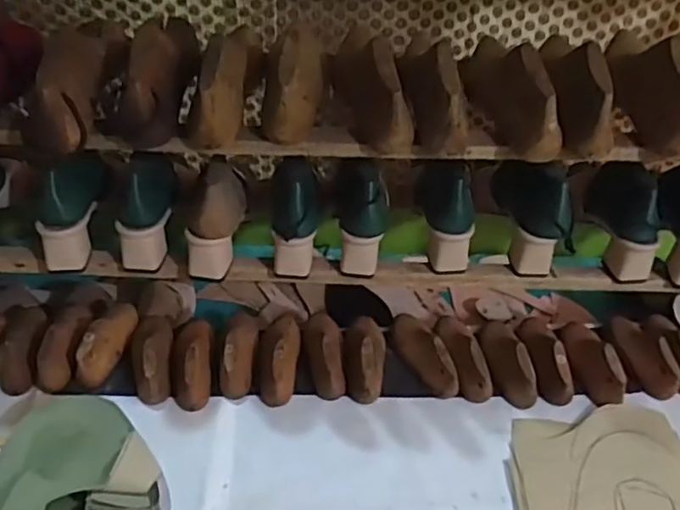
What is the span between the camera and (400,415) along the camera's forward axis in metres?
0.781

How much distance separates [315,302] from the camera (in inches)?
43.44

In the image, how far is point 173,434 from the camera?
751 mm

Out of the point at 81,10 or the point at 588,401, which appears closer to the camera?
the point at 588,401

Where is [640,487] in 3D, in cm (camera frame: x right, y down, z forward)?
(33.2, 25.7, 70.3)

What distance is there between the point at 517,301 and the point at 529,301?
0.079 ft

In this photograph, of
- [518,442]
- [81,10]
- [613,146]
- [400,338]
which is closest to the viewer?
[613,146]

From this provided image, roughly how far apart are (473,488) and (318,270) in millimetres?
321

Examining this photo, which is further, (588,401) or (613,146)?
(588,401)

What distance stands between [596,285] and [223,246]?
0.482 meters

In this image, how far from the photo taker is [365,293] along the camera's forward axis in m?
1.111

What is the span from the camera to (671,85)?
2.224 ft

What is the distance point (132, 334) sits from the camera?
0.832m

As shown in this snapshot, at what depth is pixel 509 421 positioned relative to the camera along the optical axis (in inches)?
30.92

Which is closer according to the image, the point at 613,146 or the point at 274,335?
the point at 613,146

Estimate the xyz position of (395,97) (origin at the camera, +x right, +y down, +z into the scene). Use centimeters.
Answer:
(5.6, -15.8, 63.7)

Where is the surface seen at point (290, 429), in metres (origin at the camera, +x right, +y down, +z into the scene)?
(-0.059, 0.208, 0.757)

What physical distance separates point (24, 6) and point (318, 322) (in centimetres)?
63.5

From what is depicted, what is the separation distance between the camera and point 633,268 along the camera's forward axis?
81.2cm

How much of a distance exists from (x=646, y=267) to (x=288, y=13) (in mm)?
612

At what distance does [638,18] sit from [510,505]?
72.8cm

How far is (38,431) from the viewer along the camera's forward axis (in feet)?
2.269

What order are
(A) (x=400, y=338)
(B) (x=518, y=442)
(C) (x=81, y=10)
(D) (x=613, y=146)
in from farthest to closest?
(C) (x=81, y=10) > (A) (x=400, y=338) > (B) (x=518, y=442) > (D) (x=613, y=146)
